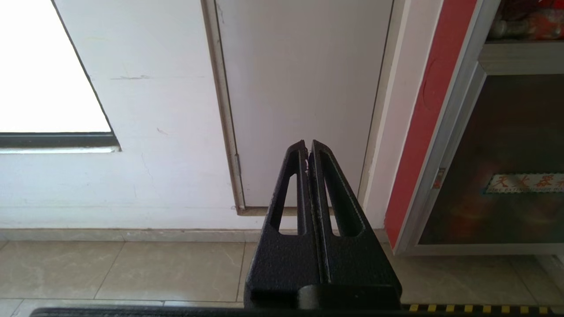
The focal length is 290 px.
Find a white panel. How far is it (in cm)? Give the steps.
Location: (304, 87)
Edge pixels: (230, 103), (374, 103)
Span in pixels = 374 - 230 = 144 px
Physical span ≈ 51.1 cm
Distance = focal length * physical span / span in pixels = 290 * 51.1 / 144 = 102.9 cm
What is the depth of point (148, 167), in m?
1.191
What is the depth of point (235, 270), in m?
1.319
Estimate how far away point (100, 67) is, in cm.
93.2
